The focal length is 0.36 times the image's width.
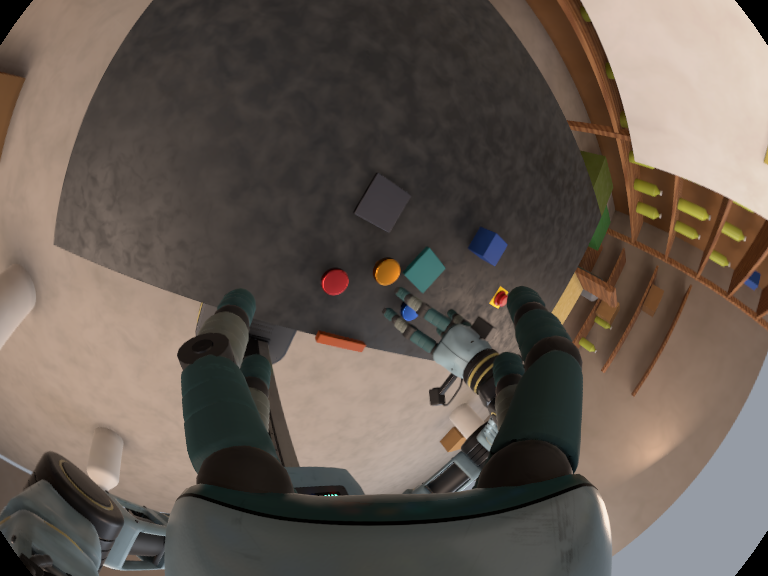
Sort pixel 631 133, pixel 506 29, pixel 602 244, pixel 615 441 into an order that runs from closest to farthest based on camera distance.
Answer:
pixel 506 29 → pixel 631 133 → pixel 615 441 → pixel 602 244

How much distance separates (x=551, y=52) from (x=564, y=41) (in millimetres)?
163

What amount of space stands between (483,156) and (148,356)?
1.75 metres

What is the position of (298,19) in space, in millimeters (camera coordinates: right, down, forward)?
(-145, -455, 287)

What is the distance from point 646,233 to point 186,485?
6044mm

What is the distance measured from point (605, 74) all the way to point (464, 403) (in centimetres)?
331.3

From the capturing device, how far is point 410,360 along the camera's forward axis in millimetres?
2026

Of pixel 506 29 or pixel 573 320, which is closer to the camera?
pixel 506 29

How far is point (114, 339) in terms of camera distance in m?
0.93

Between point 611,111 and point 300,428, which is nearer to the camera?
point 611,111

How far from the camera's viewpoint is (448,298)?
751mm

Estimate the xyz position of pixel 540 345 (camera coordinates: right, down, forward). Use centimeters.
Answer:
(4.7, 1.7, 7.2)

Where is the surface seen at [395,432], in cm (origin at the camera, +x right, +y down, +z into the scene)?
(11.6, 145.6, 249.4)

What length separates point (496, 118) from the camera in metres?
0.55

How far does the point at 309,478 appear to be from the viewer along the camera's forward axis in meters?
0.44

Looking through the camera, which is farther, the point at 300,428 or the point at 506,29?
the point at 300,428

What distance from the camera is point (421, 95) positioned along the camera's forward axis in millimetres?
452

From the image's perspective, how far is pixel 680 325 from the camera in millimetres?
1859

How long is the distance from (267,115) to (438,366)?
2.22 m

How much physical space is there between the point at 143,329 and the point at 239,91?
132.8 cm

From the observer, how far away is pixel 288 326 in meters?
0.56

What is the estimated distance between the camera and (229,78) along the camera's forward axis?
297 mm

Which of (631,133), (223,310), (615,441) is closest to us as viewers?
(223,310)
